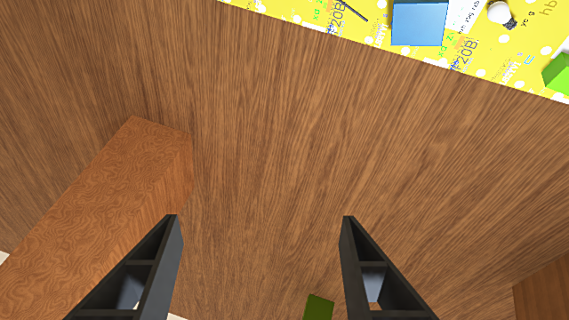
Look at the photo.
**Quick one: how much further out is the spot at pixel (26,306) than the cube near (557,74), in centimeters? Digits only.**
80

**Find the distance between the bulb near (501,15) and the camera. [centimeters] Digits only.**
40

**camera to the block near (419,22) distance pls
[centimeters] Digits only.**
42

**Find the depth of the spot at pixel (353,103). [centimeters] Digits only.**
140

